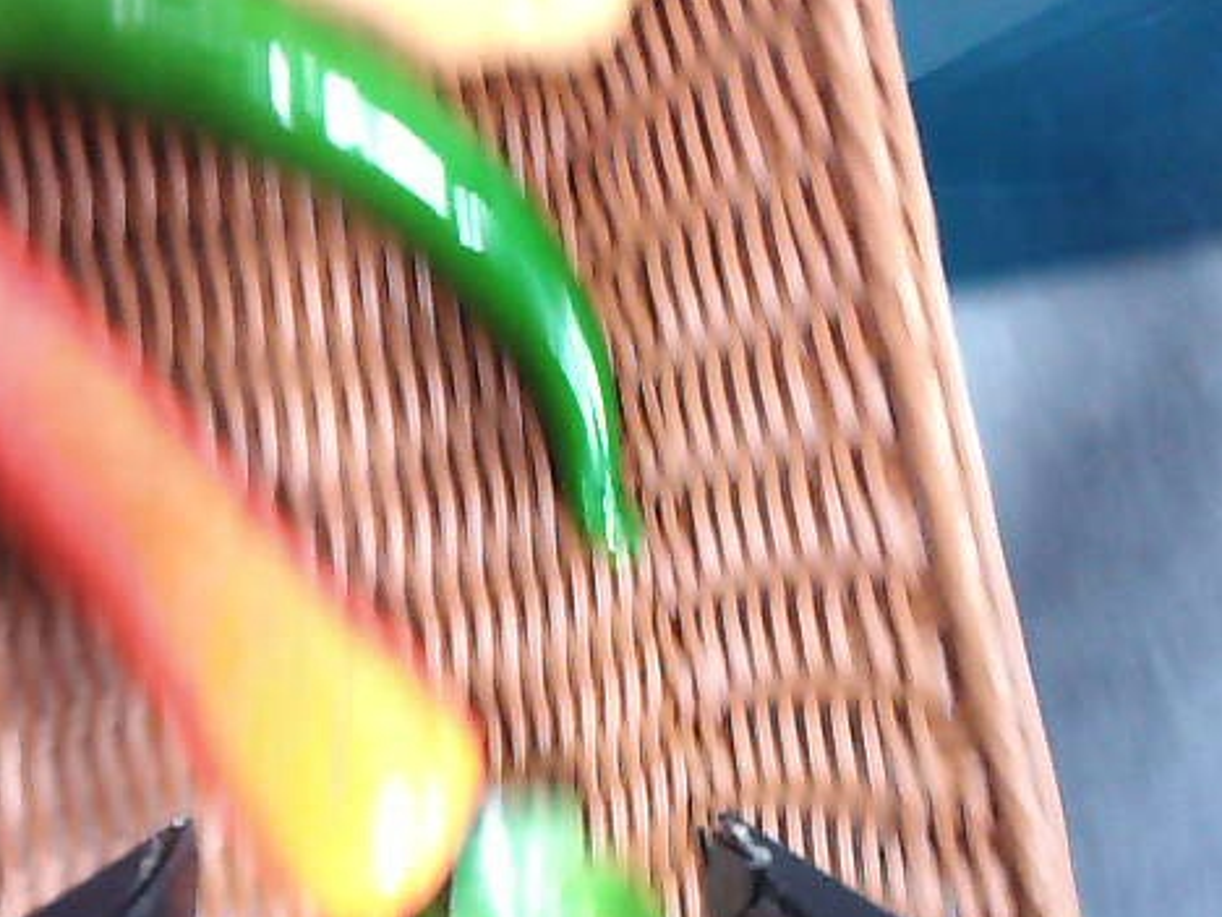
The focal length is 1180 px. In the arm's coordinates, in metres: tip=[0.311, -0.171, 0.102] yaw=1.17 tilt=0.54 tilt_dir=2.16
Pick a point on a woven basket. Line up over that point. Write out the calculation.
Woven basket: pixel (800, 594)
Where the gripper would land: (363, 826)
Offset right in the image ~ 0.084 m
Offset up in the image ~ 0.038 m
Image right, in the arm's axes = (cos(yaw), sin(yaw)) = (cos(1.17), sin(1.17)) = (0.390, 0.921)
Image up, in the arm's axes = (-sin(yaw), cos(yaw)) = (-0.921, 0.390)
Move = offset right * image right + offset up * image up = 0.084 * (0.390, 0.921) + 0.038 * (-0.921, 0.390) = (-0.002, 0.092) m
New position = tip + move = (0.311, -0.171) + (-0.002, 0.092) = (0.309, -0.079) m
Distance to move = sqrt((-0.002)**2 + 0.092**2) = 0.092 m
Lined up to begin with (within 0.02 m)? 0.092 >= 0.02, so no
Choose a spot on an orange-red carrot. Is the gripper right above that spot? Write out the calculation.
Orange-red carrot: pixel (150, 542)
Where the gripper would land: (363, 826)
Offset right in the image ~ -0.031 m
Offset up in the image ~ 0.042 m
Image right, in the arm's axes = (cos(yaw), sin(yaw)) = (cos(1.17), sin(1.17)) = (0.390, 0.921)
Image up, in the arm's axes = (-sin(yaw), cos(yaw)) = (-0.921, 0.390)
Move = offset right * image right + offset up * image up = -0.031 * (0.390, 0.921) + 0.042 * (-0.921, 0.390) = (-0.051, -0.012) m
New position = tip + move = (0.311, -0.171) + (-0.051, -0.012) = (0.260, -0.183) m
Distance to move = sqrt((-0.051)**2 + (-0.012)**2) = 0.052 m
Lined up (within 0.02 m)? 0.052 >= 0.02, so no
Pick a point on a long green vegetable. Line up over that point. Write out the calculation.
Long green vegetable: pixel (411, 173)
Where the gripper would land: (363, 826)
Offset right in the image ~ 0.011 m
Offset up in the image ~ 0.106 m
Image right, in the arm's axes = (cos(yaw), sin(yaw)) = (cos(1.17), sin(1.17)) = (0.390, 0.921)
Image up, in the arm's axes = (-sin(yaw), cos(yaw)) = (-0.921, 0.390)
Move = offset right * image right + offset up * image up = 0.011 * (0.390, 0.921) + 0.106 * (-0.921, 0.390) = (-0.093, 0.051) m
New position = tip + move = (0.311, -0.171) + (-0.093, 0.051) = (0.218, -0.120) m
Distance to move = sqrt((-0.093)**2 + 0.051**2) = 0.106 m
Lined up to begin with (within 0.02 m)? 0.106 >= 0.02, so no
